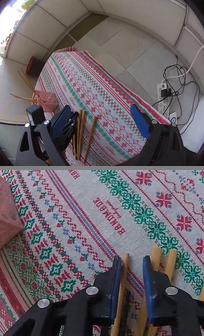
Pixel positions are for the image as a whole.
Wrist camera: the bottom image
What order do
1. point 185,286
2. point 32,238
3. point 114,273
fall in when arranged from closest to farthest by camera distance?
1. point 114,273
2. point 185,286
3. point 32,238

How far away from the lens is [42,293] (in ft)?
0.476

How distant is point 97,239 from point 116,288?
61 mm

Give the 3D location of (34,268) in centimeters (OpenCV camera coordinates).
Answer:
(-6.8, 1.7, 14.8)

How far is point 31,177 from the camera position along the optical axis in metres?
0.155

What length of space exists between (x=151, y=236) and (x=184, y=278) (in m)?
0.049

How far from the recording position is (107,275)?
0.329ft

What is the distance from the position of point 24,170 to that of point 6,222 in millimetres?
79

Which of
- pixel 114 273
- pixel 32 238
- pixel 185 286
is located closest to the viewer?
pixel 114 273

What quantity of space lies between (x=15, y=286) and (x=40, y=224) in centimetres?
7.2

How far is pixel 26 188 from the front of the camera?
0.507 feet

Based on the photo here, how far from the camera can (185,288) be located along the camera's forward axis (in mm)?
127

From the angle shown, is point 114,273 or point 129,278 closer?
point 114,273

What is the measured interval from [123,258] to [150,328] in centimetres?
6.9

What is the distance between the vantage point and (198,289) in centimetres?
12.5

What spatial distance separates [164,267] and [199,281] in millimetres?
37

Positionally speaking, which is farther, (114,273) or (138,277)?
(138,277)

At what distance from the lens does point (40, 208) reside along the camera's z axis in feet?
0.492

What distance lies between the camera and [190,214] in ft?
0.422

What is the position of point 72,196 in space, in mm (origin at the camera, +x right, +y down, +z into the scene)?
(-31, -53, 146)

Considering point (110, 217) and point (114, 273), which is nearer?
point (114, 273)

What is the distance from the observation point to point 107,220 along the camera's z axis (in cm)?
14.0

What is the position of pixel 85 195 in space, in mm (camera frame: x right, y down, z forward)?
(-17, -53, 144)
